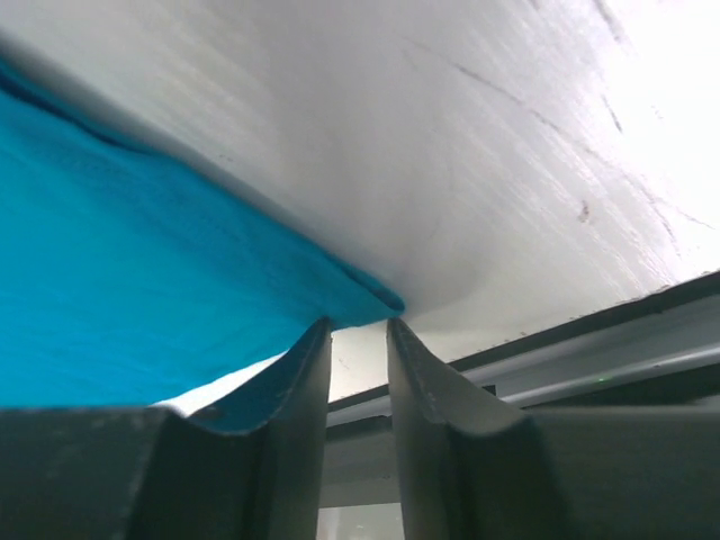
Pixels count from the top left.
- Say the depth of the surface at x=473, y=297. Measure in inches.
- It's 5 inches away.
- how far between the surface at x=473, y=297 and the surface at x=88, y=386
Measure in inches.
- I'd say 8 inches.
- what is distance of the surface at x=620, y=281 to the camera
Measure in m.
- The surface at x=620, y=281 sits about 0.12 meters away.
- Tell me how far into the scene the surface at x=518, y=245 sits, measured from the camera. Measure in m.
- 0.11 meters, roughly.
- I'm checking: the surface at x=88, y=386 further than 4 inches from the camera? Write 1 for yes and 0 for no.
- 1
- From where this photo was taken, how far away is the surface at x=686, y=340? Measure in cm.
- Somewhere near 14 centimeters.
